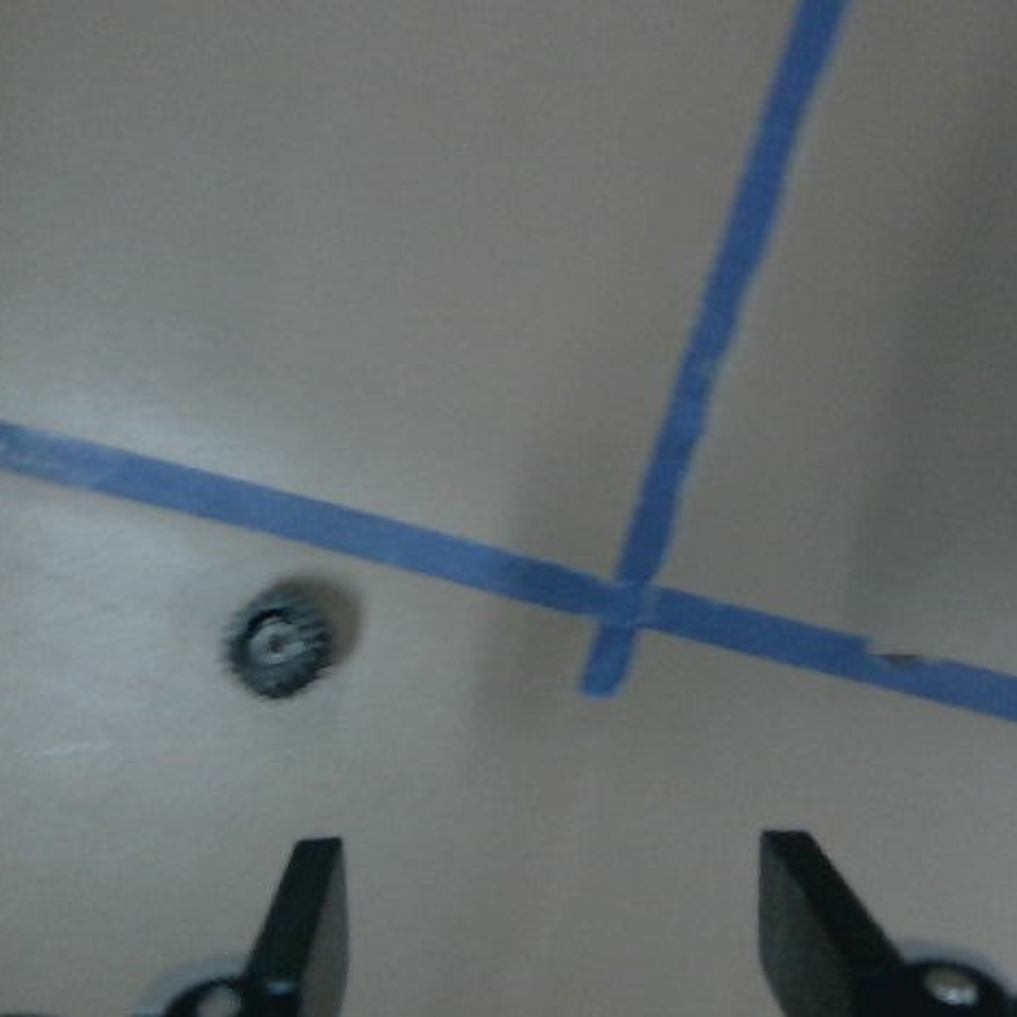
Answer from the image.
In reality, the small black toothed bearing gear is 0.023 meters wide.
